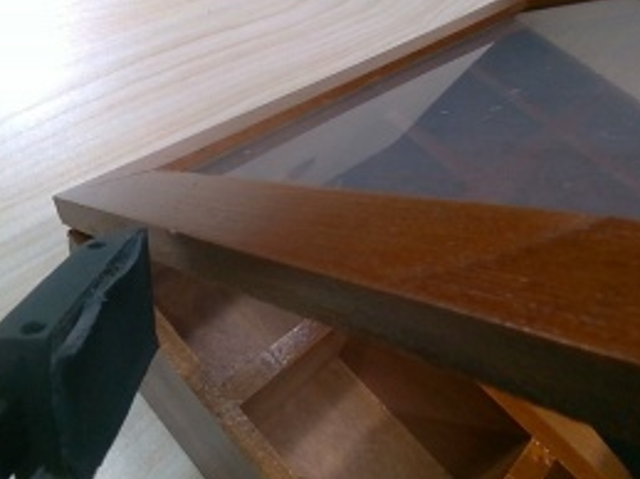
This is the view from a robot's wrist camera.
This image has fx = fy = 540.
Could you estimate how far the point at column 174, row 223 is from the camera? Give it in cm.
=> About 10.4 centimeters.
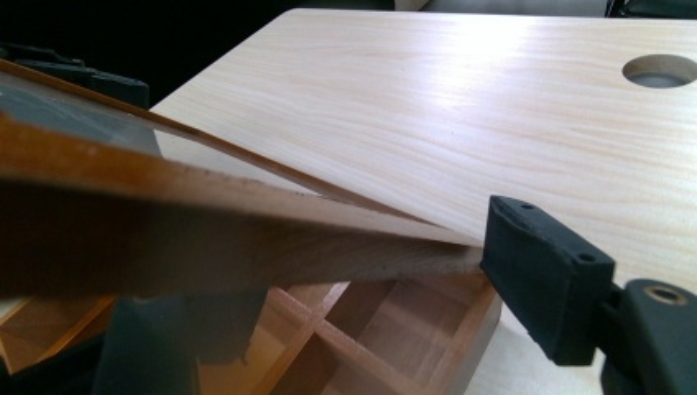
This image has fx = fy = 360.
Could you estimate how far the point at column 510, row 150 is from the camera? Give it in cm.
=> About 28.2 centimeters.
